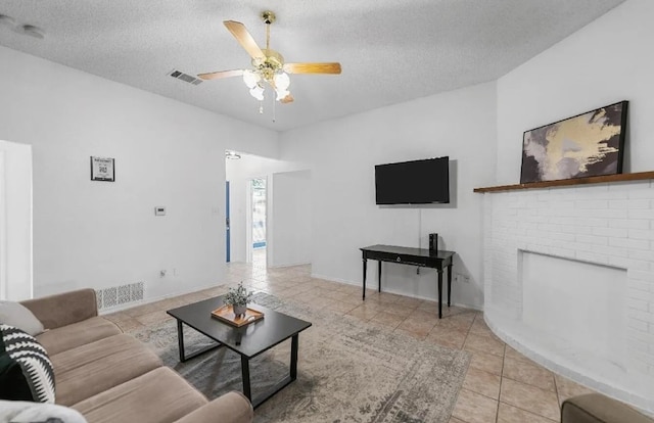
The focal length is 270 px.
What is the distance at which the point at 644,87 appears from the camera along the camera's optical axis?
78.8 inches

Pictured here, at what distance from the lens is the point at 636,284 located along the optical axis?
193 cm

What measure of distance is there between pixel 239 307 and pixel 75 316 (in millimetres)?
1263

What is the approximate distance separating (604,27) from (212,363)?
14.0ft

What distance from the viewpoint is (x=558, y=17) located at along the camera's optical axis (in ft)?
7.48

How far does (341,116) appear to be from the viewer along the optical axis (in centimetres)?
482

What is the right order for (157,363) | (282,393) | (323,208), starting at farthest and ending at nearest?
(323,208), (282,393), (157,363)

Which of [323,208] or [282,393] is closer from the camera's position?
[282,393]

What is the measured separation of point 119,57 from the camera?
9.57ft

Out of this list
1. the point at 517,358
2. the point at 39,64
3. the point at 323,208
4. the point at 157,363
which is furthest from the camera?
the point at 323,208

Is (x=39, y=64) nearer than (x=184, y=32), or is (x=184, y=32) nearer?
(x=184, y=32)

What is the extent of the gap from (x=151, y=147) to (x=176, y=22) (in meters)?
2.01

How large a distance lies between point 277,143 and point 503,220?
4.32 m

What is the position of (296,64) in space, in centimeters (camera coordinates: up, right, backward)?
(115, -24, -216)

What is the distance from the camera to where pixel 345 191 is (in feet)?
15.8

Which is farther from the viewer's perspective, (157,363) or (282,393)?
(282,393)

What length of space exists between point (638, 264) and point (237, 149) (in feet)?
16.6

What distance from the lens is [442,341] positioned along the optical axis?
2730 millimetres

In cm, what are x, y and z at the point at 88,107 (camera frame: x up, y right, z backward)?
(123, -284, -327)

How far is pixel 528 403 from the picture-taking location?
1871mm

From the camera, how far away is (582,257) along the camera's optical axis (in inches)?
89.5

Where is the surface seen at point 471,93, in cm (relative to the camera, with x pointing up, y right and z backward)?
(153, 188, -357)

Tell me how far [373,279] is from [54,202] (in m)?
4.21
